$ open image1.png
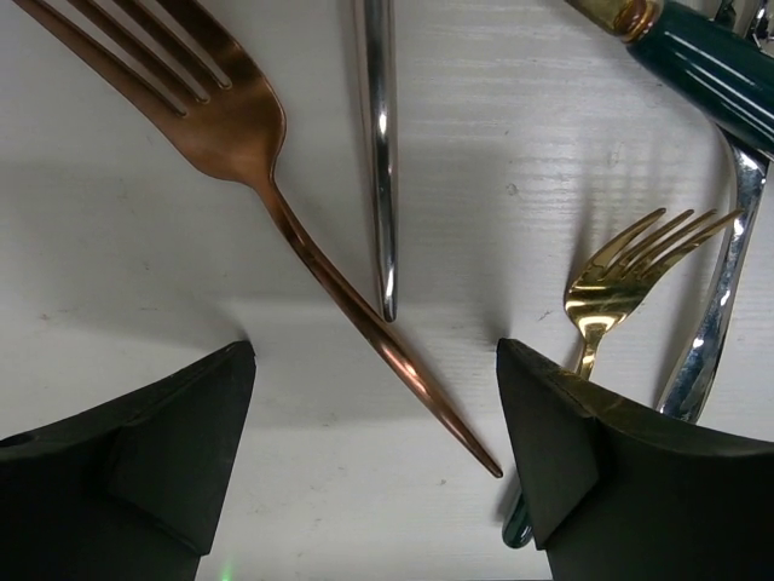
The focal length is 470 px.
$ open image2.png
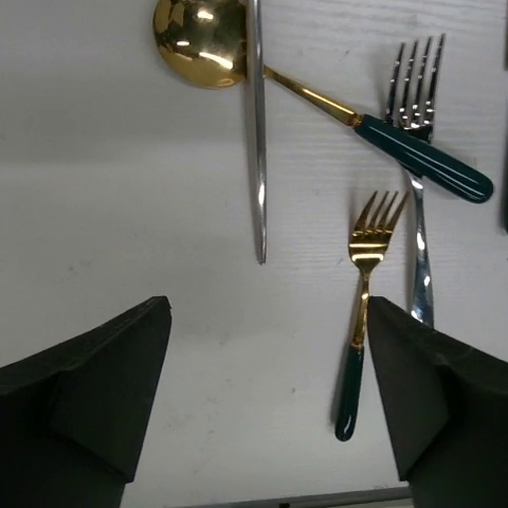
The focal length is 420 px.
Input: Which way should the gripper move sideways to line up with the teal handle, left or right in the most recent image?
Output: right
